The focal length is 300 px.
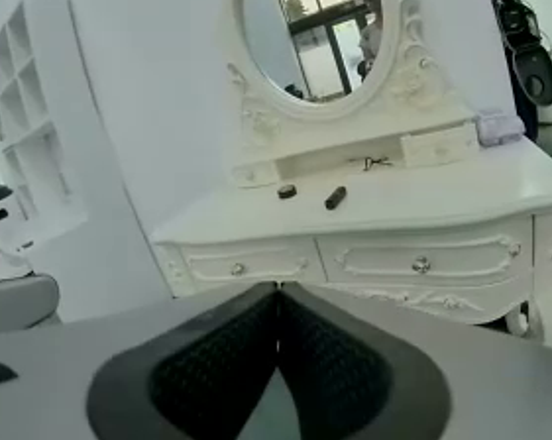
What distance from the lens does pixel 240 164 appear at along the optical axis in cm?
93.6

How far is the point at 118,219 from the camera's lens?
1.498 meters

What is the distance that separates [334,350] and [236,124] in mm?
1033

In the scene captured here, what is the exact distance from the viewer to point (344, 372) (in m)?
0.083

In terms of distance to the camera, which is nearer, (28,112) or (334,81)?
(334,81)

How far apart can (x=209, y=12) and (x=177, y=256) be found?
82.0cm

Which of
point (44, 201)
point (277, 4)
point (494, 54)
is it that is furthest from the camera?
point (44, 201)

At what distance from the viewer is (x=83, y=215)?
1.379 metres

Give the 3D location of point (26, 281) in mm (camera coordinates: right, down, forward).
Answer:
(-160, 49, 167)

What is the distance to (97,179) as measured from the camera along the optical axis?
1385 mm

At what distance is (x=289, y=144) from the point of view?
3.154 feet

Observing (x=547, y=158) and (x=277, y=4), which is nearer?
(x=547, y=158)

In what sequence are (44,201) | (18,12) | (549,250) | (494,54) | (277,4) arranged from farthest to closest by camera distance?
(44,201) > (18,12) > (277,4) > (494,54) > (549,250)

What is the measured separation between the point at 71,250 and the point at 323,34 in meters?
1.420

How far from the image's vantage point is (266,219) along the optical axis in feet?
2.321

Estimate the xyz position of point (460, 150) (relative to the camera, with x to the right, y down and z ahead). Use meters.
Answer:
(0.422, -0.140, 0.596)

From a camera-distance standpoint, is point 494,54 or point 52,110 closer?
point 494,54

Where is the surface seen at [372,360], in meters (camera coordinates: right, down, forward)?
(0.023, 0.036, 0.073)

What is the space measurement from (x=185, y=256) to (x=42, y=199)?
1494mm

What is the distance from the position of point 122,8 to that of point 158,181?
824mm

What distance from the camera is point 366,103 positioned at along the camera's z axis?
2.600 ft

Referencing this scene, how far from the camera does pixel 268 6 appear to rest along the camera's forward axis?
0.789 meters

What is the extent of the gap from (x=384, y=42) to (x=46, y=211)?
2.073 m
